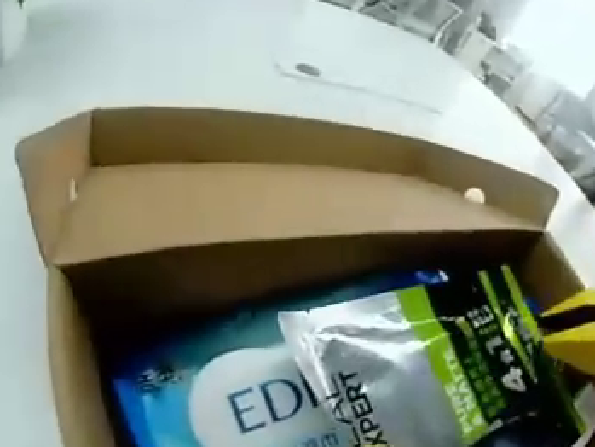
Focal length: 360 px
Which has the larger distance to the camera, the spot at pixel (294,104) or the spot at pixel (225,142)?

The spot at pixel (294,104).

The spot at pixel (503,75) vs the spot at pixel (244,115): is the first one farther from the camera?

Yes.

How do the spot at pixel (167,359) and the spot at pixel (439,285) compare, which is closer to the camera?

The spot at pixel (167,359).

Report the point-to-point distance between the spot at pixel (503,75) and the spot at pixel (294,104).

Roughly 4777mm.

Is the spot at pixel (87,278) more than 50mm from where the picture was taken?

Yes.

